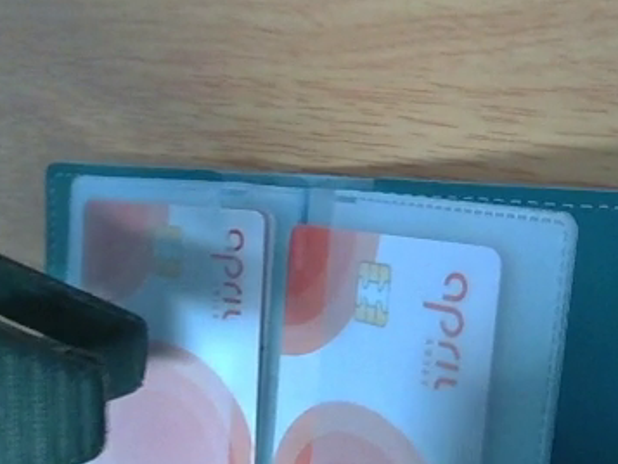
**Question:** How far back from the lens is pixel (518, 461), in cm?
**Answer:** 10.3

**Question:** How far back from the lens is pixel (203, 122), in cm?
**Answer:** 16.8

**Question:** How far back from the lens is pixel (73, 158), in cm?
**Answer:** 19.5

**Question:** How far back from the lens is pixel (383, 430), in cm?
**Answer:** 11.9

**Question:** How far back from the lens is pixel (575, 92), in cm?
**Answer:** 11.8

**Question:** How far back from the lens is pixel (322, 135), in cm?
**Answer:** 14.8

